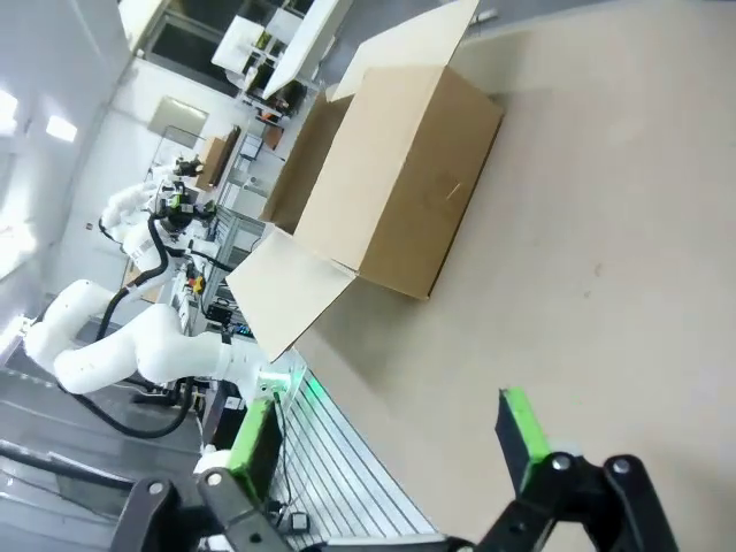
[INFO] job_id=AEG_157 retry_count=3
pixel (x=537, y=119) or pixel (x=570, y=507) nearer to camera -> Comparing how far pixel (x=537, y=119) and pixel (x=570, y=507) are from the camera, the nearer is pixel (x=570, y=507).
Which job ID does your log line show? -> The log line shows job ID AEG_157.
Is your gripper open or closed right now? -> Open
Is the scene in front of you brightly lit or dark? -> Brightly lit
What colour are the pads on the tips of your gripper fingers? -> Bright green and black
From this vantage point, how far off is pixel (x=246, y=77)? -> Pixel (x=246, y=77) is at a depth of 4.516 m.
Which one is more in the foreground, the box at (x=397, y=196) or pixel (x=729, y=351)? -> Between the box at (x=397, y=196) and pixel (x=729, y=351), the lens is nearest to pixel (x=729, y=351).
